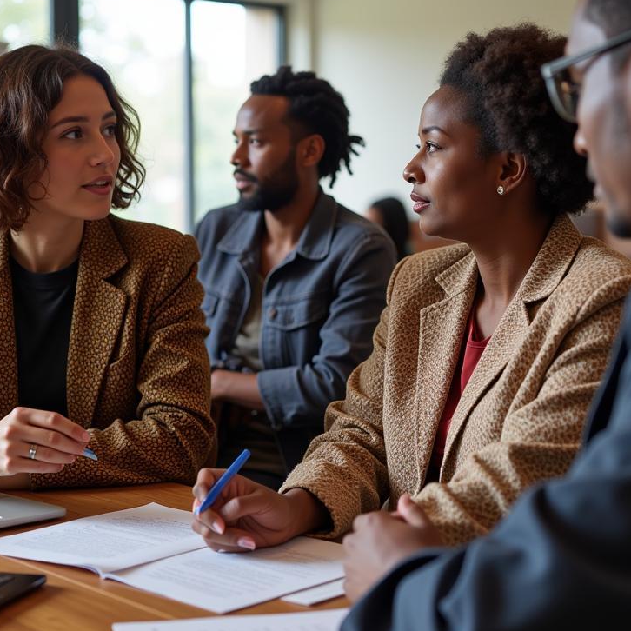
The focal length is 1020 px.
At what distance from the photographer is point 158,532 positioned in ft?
4.38

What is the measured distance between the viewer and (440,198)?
1.59 meters

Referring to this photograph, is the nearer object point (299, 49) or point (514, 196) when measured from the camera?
point (514, 196)

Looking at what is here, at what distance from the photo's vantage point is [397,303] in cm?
162

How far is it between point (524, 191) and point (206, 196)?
624 centimetres

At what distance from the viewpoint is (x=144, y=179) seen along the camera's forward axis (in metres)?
2.24

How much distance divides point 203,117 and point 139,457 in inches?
244

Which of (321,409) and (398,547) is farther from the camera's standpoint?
(321,409)

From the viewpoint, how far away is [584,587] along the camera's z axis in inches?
28.1

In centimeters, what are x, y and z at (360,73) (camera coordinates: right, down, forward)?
(33, -178, 750)

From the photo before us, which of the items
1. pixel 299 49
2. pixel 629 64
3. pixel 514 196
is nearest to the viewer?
pixel 629 64

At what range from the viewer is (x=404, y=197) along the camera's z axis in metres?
7.53

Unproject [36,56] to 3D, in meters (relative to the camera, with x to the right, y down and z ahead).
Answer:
(-0.53, -0.50, 1.93)

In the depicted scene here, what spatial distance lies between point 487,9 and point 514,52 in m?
5.40

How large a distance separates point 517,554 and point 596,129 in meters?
0.37

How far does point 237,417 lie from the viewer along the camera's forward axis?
261 centimetres

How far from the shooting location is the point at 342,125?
305 centimetres

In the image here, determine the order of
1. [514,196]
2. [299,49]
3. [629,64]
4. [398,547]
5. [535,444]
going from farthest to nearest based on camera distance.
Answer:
[299,49]
[514,196]
[535,444]
[398,547]
[629,64]

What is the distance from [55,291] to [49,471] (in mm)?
489

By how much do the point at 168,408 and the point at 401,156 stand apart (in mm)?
5775

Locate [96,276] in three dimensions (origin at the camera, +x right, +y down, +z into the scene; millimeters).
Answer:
(-396, -70, 1827)

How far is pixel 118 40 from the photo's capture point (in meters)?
7.10

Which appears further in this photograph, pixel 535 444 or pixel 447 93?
pixel 447 93
